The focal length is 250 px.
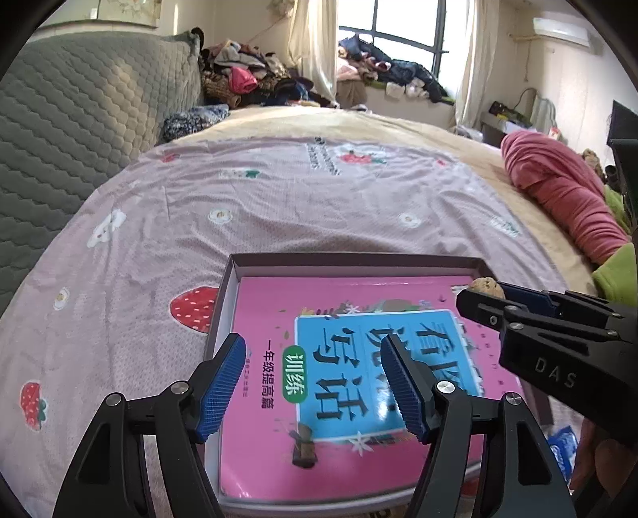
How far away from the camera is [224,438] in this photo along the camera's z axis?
0.138 meters

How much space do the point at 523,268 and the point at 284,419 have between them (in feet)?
1.330

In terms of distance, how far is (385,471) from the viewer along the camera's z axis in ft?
0.418

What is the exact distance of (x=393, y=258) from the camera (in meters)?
0.264

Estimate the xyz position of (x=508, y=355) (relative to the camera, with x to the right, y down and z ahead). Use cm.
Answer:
(7.9, 3.8, 7.5)

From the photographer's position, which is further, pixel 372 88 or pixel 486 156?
pixel 372 88

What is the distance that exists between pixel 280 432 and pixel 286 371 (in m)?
0.053

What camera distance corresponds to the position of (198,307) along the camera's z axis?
8.90 inches

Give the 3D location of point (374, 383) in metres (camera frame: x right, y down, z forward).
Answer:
(0.046, 0.103, 0.184)

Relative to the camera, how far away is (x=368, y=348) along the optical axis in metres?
0.208

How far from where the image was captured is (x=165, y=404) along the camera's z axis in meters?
0.060

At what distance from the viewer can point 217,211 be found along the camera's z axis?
333 millimetres

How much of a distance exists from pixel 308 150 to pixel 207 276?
423mm

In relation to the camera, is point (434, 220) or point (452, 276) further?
point (434, 220)

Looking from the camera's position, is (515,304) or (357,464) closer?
(515,304)

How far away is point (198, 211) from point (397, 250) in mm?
284

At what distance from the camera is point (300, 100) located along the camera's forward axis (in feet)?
4.756

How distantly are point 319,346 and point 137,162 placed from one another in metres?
0.640

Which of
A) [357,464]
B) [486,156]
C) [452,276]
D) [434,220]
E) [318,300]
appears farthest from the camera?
[486,156]

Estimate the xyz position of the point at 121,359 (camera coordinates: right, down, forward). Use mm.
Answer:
(-189, 93, 166)

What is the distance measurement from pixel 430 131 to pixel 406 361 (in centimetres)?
133.6

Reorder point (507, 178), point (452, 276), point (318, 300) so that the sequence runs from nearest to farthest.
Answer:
1. point (318, 300)
2. point (452, 276)
3. point (507, 178)

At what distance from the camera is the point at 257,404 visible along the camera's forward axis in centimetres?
16.3
